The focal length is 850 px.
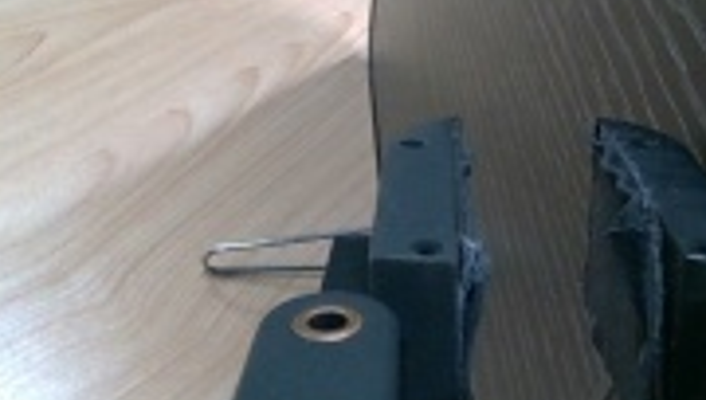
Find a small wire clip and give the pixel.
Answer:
(264,252)

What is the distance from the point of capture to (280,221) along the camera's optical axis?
1.136ft

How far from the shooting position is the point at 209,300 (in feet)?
1.013

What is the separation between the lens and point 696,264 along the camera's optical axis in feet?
0.239

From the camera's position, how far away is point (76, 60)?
359mm

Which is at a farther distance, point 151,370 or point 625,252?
point 151,370

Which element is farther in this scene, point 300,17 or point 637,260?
point 300,17

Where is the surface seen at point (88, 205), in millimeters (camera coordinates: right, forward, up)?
(-93, 315, -2)

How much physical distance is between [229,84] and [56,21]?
75mm

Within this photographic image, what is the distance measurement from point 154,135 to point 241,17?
0.323ft

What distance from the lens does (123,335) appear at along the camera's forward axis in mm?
288

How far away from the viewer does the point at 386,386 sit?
0.066 metres

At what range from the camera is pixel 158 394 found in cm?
27.9

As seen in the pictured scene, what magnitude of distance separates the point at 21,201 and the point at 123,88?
73 millimetres

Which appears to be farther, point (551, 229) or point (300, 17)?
point (300, 17)

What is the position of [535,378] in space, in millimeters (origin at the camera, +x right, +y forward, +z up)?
(35, 163, -34)

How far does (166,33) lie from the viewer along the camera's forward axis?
392mm
